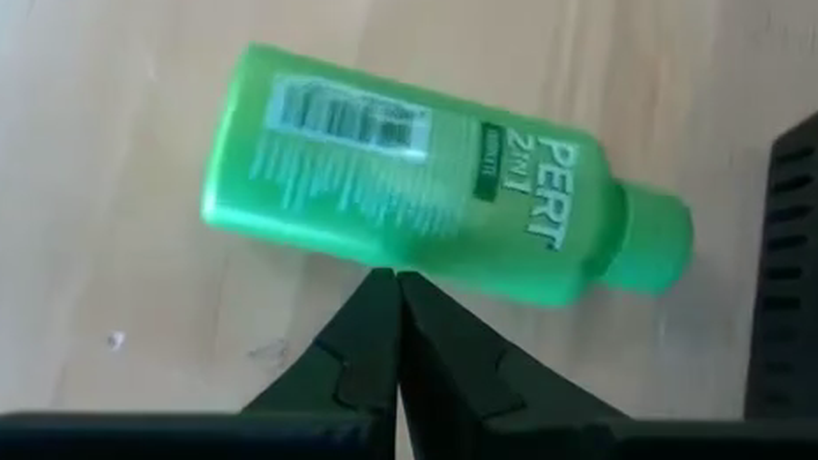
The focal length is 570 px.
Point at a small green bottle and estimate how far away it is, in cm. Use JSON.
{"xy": [429, 177], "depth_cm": 10.6}
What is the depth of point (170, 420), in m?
0.04
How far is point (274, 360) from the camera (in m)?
0.12
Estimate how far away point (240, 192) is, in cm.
10.5
